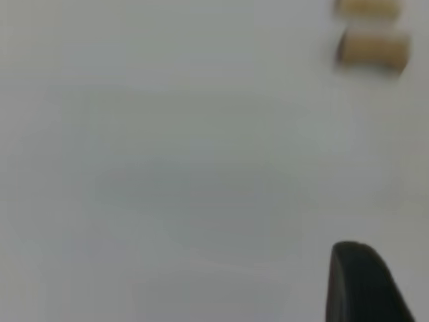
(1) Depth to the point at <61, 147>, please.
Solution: 21.6 in
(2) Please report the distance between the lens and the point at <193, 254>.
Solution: 19.8 in
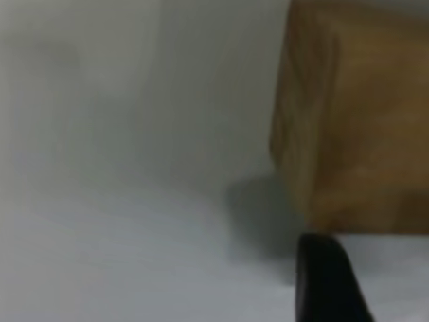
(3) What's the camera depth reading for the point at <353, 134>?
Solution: 4.4 in
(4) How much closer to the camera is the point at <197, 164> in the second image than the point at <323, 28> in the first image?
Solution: 19.4 in
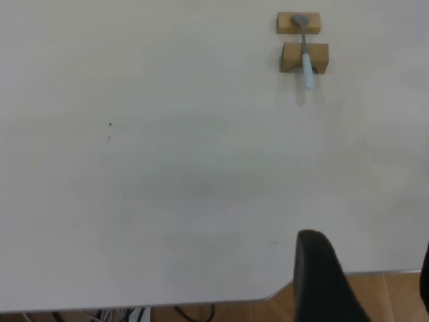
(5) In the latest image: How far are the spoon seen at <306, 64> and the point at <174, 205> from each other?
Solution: 10.3 in
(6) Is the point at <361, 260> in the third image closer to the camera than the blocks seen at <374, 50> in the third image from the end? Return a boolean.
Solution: true
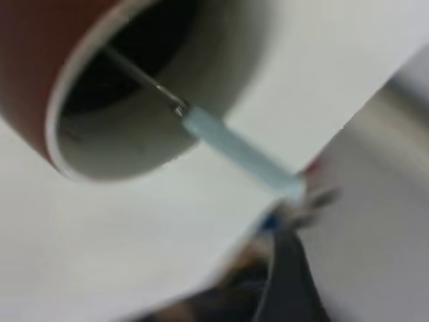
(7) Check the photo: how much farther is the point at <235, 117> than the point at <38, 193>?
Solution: 2.6 in
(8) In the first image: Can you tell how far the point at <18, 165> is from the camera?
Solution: 21.2 in
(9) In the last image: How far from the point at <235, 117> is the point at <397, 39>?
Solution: 11.2 in
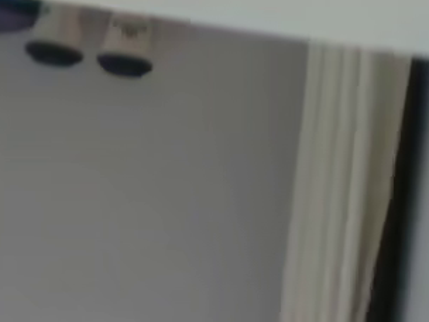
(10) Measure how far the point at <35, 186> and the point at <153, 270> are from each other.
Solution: 7.9 in
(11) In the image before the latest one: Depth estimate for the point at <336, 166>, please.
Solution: 49.3 in
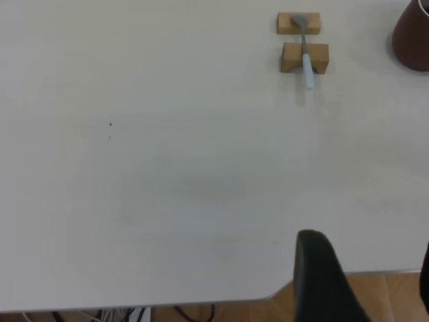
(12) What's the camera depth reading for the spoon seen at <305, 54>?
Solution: 22.3 in
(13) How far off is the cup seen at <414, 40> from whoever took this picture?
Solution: 22.0 in
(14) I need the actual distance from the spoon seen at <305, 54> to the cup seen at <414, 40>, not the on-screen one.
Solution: 5.7 in
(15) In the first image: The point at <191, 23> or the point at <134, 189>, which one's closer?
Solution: the point at <134, 189>
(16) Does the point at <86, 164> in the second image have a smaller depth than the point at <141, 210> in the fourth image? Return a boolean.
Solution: true
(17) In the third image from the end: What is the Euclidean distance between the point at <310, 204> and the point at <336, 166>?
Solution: 5.6 in
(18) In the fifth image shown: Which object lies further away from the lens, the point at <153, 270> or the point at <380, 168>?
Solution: the point at <153, 270>
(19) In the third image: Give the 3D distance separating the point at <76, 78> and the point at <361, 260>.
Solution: 17.8 in
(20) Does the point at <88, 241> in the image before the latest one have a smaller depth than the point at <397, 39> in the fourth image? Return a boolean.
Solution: false
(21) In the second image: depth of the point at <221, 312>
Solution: 6.2 in
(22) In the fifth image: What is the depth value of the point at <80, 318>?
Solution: 48.9 in
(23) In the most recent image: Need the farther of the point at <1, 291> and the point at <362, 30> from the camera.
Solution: the point at <362, 30>
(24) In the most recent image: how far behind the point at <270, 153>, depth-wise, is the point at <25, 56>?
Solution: 3.4 in
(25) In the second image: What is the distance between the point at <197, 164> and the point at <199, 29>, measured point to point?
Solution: 1.3 in
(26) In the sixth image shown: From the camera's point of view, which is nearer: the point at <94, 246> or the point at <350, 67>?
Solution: the point at <94, 246>
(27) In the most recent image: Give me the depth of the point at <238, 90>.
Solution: 22.9 in
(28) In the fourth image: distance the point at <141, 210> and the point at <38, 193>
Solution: 4.4 in
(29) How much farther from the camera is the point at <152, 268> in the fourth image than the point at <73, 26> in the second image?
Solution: 14.4 in
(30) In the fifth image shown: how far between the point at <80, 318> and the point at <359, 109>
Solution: 19.9 in
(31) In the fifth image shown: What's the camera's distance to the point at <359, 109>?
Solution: 40.2 in
